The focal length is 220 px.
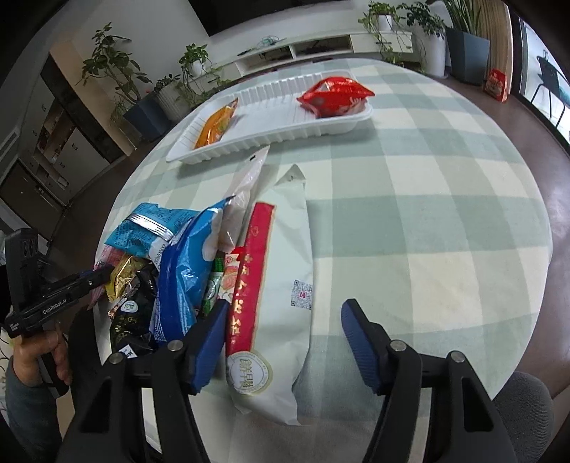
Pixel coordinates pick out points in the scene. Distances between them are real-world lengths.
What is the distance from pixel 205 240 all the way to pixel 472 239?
198 millimetres

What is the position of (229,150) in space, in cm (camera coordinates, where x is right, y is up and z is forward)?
(-7.2, 12.3, 25.1)

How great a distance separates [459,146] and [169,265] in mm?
293

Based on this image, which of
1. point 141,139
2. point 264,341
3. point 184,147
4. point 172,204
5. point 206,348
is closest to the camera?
point 206,348

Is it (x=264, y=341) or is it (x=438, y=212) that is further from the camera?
(x=438, y=212)

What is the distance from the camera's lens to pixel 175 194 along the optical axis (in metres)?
0.260

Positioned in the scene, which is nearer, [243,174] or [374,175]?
[374,175]

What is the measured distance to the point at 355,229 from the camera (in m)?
0.155

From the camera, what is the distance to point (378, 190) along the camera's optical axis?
0.543 ft

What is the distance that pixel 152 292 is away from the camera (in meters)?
0.163

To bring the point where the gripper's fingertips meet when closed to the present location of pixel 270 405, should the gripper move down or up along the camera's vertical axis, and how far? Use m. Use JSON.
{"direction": "down", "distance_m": 0.041}

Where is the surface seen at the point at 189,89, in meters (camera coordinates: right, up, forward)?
(-0.928, 1.519, 1.537)

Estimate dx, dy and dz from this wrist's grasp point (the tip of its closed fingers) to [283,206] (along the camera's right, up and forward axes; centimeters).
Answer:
(-0.3, 6.4, 1.4)

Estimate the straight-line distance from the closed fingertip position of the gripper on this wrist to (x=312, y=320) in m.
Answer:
0.019

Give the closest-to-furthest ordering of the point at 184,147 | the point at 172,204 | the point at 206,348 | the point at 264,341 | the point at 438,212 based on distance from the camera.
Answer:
the point at 206,348 → the point at 264,341 → the point at 438,212 → the point at 172,204 → the point at 184,147

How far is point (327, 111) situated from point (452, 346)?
0.793ft

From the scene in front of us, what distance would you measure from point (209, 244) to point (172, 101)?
231.5cm

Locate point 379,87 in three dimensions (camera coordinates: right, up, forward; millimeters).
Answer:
(152, 262, 261)

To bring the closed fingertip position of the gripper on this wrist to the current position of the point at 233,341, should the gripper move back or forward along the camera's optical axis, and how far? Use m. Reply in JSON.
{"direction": "back", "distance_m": 0.032}

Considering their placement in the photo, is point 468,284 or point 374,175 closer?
point 468,284

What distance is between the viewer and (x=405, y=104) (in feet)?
0.723

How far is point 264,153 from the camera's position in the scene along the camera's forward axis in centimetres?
19.5

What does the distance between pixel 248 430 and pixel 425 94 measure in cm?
44.4

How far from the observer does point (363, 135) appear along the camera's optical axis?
0.207 meters

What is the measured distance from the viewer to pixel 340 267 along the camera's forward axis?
144 mm

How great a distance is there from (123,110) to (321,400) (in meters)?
3.034

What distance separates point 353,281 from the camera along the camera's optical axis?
13.7 centimetres
